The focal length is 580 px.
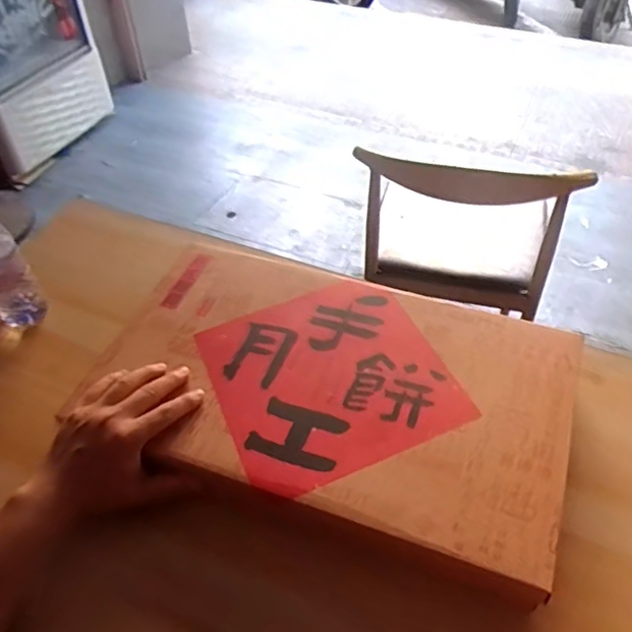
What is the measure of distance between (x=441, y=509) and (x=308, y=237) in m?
1.72

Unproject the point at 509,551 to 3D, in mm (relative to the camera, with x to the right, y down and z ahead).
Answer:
(158, 192, 475)

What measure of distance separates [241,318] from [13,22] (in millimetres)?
2325

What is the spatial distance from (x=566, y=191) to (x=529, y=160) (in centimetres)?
152.6

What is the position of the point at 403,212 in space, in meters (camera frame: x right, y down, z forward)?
(0.222, -0.264, 1.477)

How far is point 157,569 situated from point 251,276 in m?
0.34

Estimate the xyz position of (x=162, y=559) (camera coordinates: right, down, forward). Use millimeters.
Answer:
(-138, 218, 525)

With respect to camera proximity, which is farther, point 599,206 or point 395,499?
point 599,206

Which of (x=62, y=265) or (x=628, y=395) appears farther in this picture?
(x=62, y=265)

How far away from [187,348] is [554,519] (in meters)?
0.40

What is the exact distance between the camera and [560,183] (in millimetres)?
1045

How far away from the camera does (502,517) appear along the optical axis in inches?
19.33

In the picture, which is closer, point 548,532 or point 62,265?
point 548,532

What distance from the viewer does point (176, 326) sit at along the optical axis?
2.167ft

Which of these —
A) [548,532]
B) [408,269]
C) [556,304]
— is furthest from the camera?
[556,304]

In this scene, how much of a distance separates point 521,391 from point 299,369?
0.23 metres

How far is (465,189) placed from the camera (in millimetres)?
1098

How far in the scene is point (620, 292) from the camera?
5.992ft

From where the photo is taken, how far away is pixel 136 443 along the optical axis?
0.54 m

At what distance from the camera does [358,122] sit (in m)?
2.73

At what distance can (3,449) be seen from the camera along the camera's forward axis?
70.3 centimetres

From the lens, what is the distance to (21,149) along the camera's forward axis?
2322 millimetres

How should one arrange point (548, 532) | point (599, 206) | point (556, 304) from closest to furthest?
point (548, 532), point (556, 304), point (599, 206)
